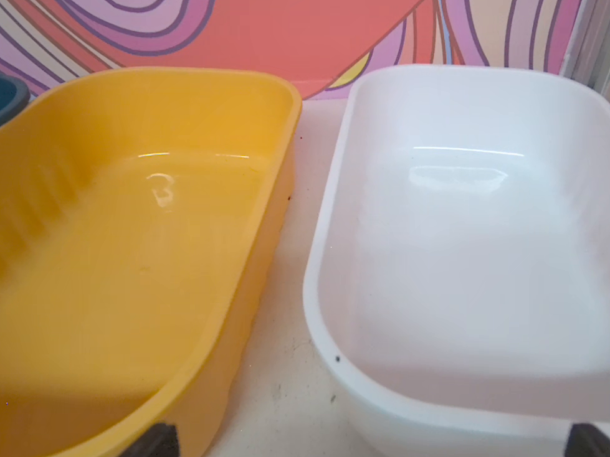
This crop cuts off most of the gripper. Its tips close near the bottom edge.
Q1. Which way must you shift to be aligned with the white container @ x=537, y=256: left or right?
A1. right

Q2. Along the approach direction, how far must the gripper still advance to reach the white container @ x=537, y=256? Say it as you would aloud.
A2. fifteen centimetres

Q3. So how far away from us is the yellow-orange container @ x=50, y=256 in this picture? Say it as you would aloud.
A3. twenty-four centimetres

